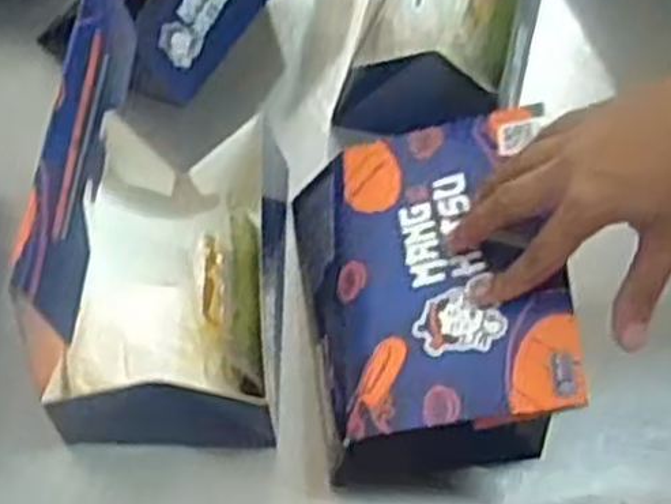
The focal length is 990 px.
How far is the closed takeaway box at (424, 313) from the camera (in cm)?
49.9
